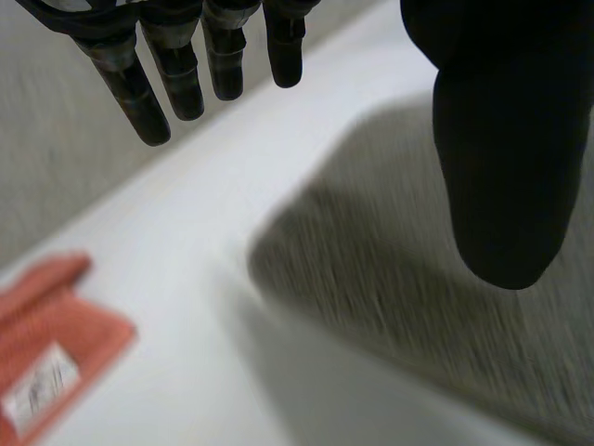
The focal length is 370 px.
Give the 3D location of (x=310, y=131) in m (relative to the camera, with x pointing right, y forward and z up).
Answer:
(0.014, 0.415, 0.108)

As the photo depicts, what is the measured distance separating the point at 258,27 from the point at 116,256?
50.7 cm

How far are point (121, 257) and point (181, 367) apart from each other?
21.2cm

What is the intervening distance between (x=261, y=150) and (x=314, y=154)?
99mm

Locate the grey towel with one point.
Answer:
[437,308]

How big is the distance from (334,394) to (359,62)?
47.6 centimetres

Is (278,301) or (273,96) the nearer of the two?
(278,301)

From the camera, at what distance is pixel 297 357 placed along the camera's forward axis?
19.9 centimetres

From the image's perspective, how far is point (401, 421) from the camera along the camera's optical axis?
152 millimetres

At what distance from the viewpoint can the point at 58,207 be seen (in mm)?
604

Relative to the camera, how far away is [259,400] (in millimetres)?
188

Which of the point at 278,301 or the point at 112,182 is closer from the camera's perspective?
the point at 278,301

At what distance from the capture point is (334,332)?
0.659 feet

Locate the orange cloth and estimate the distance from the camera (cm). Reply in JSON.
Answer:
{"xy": [46, 343], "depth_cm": 29.8}

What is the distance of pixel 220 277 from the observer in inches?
11.23

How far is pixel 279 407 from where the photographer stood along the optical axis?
0.180 m

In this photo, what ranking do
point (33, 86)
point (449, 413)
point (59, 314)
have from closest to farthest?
point (449, 413)
point (59, 314)
point (33, 86)

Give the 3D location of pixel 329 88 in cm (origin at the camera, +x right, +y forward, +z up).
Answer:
(4.4, 49.5, 18.7)

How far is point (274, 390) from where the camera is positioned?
0.188 meters
